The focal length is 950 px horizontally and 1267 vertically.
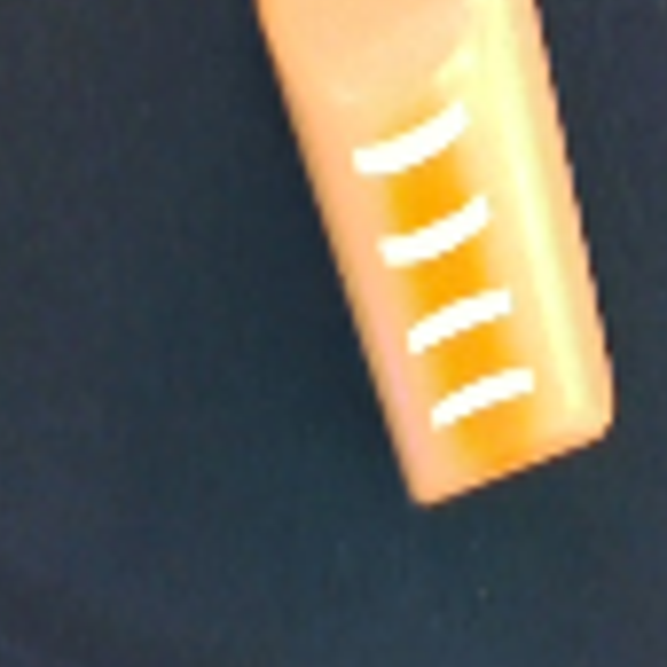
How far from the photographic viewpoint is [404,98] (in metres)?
0.179

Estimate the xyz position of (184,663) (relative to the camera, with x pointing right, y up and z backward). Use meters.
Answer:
(-0.041, -0.069, -0.271)

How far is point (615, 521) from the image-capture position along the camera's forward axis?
25.0cm

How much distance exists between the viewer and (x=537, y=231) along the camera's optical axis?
0.190 meters

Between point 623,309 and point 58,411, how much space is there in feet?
0.453

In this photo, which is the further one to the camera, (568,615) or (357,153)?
(568,615)

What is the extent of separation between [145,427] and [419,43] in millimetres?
107

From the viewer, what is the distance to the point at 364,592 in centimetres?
26.1

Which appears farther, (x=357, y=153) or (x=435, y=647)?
(x=435, y=647)

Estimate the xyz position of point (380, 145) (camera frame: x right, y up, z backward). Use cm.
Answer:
(0.9, 2.7, -18.3)

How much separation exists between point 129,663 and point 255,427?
0.070 metres

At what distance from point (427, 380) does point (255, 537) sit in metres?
0.073

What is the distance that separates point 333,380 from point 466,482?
4.1cm

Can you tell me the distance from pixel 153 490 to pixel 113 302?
4.2 cm

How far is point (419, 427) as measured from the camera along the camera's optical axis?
8.16 inches

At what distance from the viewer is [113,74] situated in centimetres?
20.6

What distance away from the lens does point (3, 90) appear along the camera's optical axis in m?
0.208

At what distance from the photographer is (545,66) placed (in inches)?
7.42

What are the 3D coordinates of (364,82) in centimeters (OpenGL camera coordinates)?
(0.6, 3.5, -17.9)

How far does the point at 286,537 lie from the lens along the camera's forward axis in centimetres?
25.4
